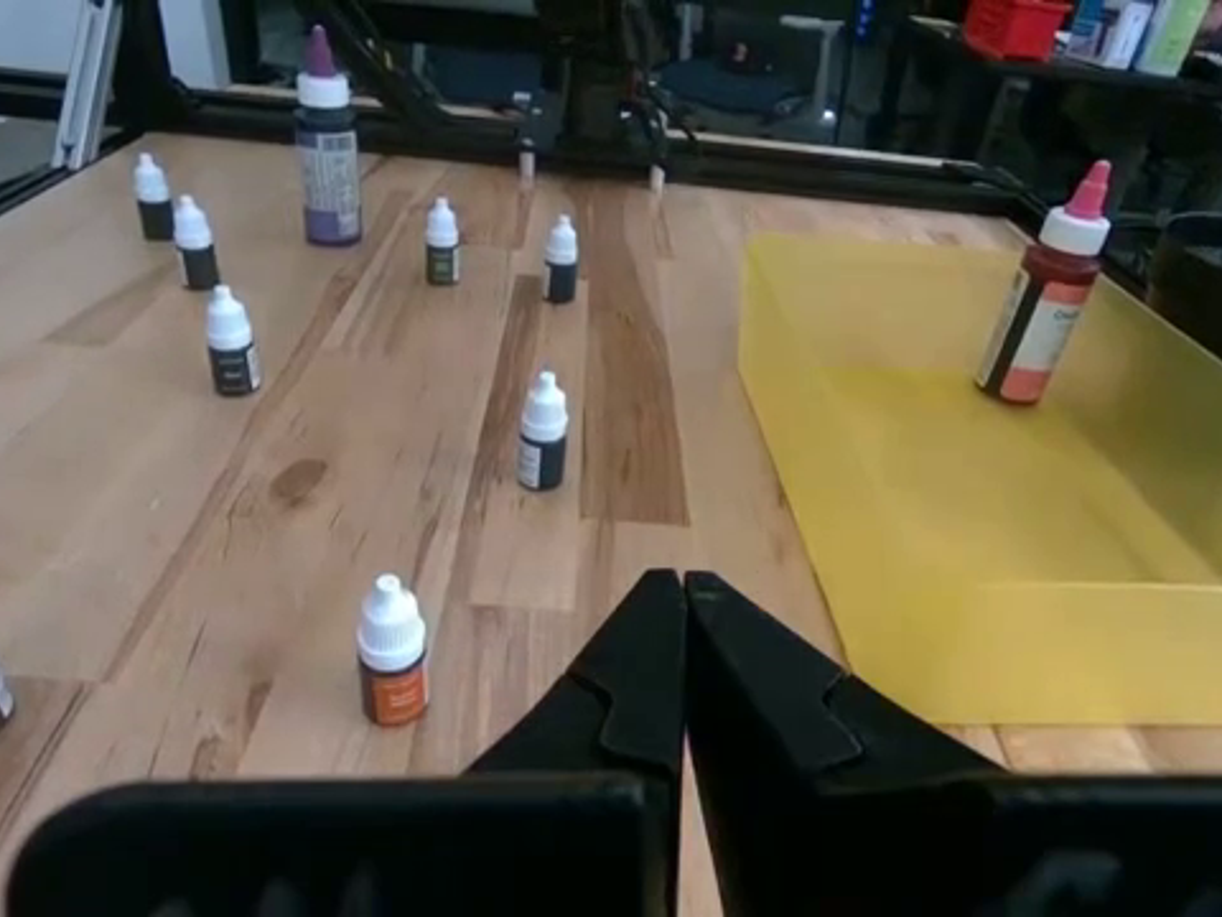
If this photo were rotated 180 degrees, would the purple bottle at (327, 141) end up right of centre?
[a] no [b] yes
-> b
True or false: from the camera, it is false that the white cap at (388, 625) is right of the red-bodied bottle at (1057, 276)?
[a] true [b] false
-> a
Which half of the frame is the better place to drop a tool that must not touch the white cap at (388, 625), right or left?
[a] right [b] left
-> a
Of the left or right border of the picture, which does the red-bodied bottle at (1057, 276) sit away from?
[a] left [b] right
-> a
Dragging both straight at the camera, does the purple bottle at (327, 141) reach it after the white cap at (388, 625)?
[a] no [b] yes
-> b
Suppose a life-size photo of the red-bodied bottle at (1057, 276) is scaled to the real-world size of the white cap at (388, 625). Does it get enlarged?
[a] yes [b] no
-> b
